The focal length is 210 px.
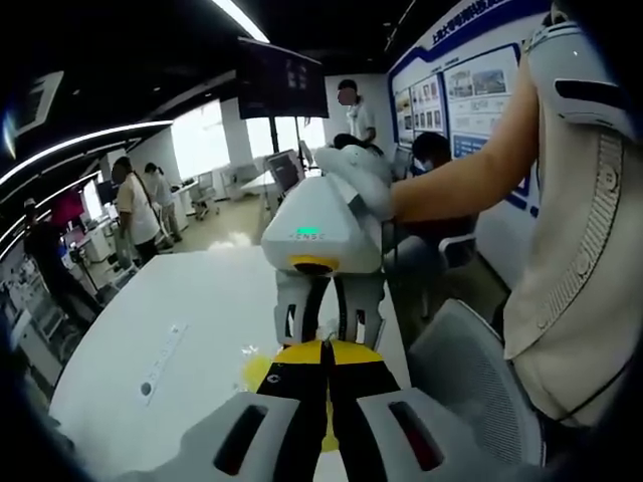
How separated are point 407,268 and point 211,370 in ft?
3.334

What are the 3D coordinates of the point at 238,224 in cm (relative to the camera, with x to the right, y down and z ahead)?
(-148.3, -28.5, 342.5)

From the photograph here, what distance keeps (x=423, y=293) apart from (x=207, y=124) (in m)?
5.552

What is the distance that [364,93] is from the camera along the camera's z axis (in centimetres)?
367.7

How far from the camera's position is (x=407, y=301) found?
155.2cm

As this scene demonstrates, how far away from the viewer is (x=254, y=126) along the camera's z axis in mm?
4194

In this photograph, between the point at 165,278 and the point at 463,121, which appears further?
the point at 463,121

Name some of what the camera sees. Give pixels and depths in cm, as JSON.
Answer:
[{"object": "yellow block", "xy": [256, 374], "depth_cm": 33.1}]

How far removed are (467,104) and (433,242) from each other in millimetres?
1493

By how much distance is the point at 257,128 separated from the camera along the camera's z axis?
13.844 ft

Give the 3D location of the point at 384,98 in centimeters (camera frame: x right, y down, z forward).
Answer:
(125.8, -303.7, 368.5)

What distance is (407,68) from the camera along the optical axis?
7.737 feet

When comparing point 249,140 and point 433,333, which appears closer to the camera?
point 433,333

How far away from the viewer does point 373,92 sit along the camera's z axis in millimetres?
3646

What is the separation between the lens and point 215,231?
3.309m

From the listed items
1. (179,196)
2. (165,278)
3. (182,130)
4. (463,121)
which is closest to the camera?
(165,278)

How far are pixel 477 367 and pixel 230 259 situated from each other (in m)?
0.864

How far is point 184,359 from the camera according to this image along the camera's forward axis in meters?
0.384
